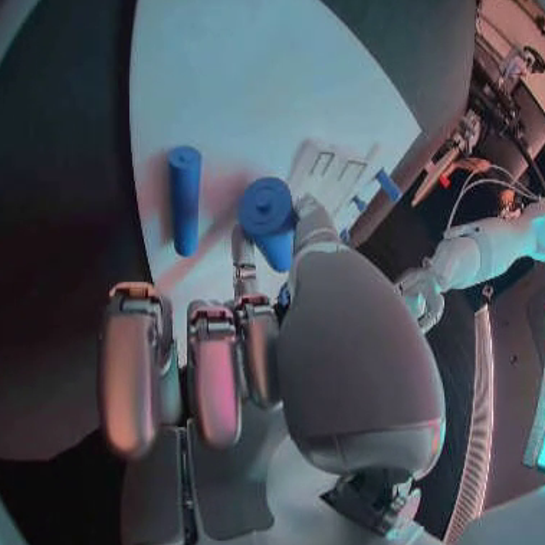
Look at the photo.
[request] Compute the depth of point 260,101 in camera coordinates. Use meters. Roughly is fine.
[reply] 0.08 m or so.
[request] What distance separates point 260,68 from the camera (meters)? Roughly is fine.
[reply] Roughly 0.07 m from the viewpoint.
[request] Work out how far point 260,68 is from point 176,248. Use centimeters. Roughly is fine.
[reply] Looks like 9 cm.
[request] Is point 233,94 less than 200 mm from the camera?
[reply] Yes
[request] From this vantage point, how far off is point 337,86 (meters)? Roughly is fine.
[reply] 0.10 m from the camera.
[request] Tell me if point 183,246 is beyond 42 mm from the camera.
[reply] Yes
